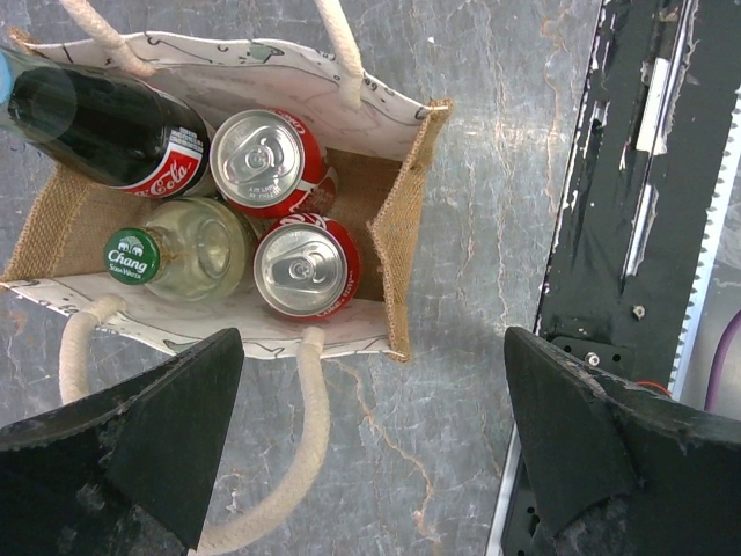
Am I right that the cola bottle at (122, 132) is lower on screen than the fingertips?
no
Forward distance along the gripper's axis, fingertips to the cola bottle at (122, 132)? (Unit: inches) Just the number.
3.8
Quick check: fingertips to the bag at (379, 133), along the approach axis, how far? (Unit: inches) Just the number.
6.2
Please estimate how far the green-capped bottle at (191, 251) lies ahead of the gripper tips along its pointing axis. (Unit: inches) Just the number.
3.3
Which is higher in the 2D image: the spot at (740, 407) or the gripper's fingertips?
the gripper's fingertips
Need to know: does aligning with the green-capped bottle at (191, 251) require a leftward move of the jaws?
yes
